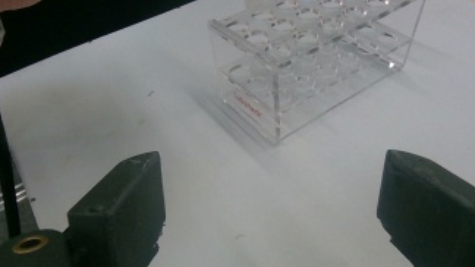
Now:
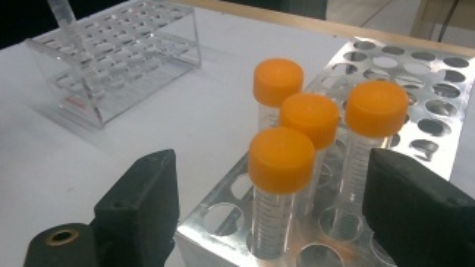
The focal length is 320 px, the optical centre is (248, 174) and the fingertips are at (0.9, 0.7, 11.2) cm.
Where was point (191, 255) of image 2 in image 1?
out of view
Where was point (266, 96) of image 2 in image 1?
out of view
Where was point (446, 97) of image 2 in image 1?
out of view
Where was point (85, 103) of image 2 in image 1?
[265, 111]
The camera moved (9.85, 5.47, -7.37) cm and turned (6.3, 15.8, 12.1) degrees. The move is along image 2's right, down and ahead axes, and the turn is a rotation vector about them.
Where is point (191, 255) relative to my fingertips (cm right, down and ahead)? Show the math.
In image 1: out of view, so can't triangulate
Depth ≈ 15.3 cm
Right of the camera = (x - centre x) · depth / focal length = (191 - 248) · 15.3 / 320 = -2.7 cm
Down from the camera = (y - centre y) · depth / focal length = (255 - 174) · 15.3 / 320 = 3.9 cm
From the fingertips = (right, down, depth) - fingertips = (-2.7, 3.9, 15.3) - (0.9, 0.7, 11.2) = (-3.6, 3.2, 4.1) cm
If I closed now, would that point be between the fingertips? no
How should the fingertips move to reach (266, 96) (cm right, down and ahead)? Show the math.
In image 1: out of view, so can't triangulate
Depth ≈ 13.1 cm
Right of the camera = (x - centre x) · depth / focal length = (266 - 248) · 13.1 / 320 = 0.7 cm
Down from the camera = (y - centre y) · depth / focal length = (96 - 174) · 13.1 / 320 = -3.2 cm
From the fingertips = (right, down, depth) - fingertips = (0.7, -3.2, 13.1) - (0.9, 0.7, 11.2) = (-0.2, -3.9, 1.9) cm
If I closed now, would that point be between the fingertips? no
